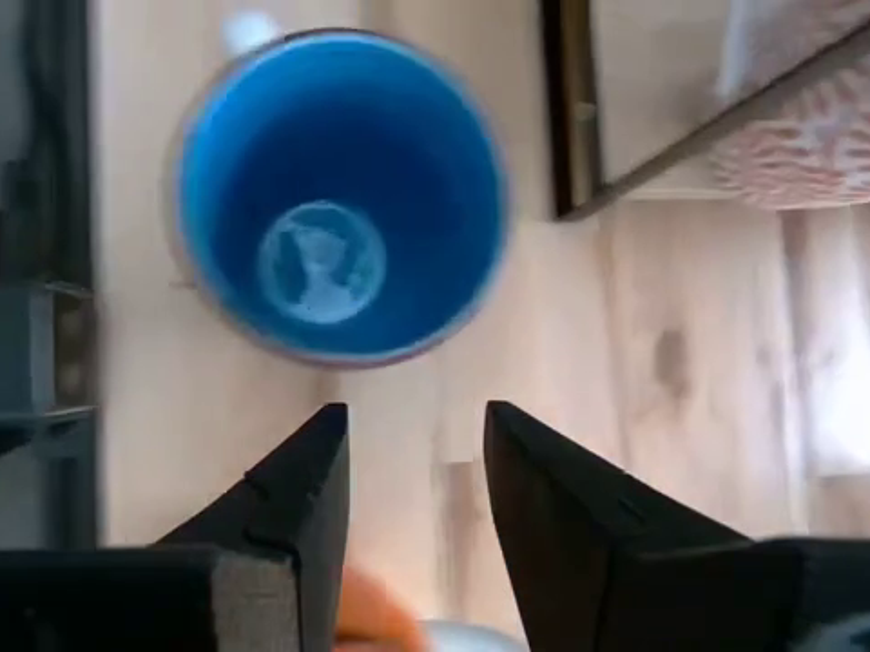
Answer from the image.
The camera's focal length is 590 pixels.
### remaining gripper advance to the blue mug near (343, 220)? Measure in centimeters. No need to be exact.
The approach-axis offset between the TCP and the blue mug near (343, 220) is 15 cm.

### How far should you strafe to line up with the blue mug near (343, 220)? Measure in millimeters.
To line the gripper up with the blue mug near (343, 220), it needs to move 21 mm left.

